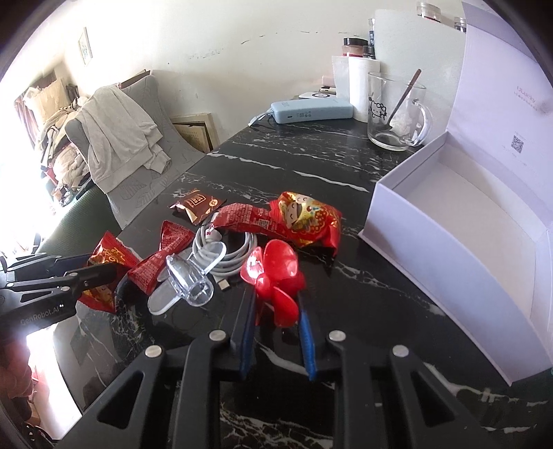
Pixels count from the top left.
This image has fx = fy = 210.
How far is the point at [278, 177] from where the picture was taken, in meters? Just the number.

0.242

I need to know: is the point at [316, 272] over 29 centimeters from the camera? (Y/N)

N

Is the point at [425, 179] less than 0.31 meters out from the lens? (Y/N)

Y

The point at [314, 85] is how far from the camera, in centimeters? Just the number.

48.0

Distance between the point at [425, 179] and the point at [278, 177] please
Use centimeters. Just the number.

18.9

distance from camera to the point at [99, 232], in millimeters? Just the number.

707

